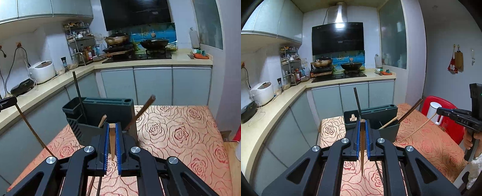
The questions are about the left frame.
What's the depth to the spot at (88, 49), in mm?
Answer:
1534mm
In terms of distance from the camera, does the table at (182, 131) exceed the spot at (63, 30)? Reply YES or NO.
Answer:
NO
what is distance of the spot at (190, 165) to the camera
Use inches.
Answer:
10.2in
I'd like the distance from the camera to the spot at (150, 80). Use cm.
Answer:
111.6cm
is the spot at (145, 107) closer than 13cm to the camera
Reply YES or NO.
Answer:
NO
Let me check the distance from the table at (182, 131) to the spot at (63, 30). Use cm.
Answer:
161.7cm
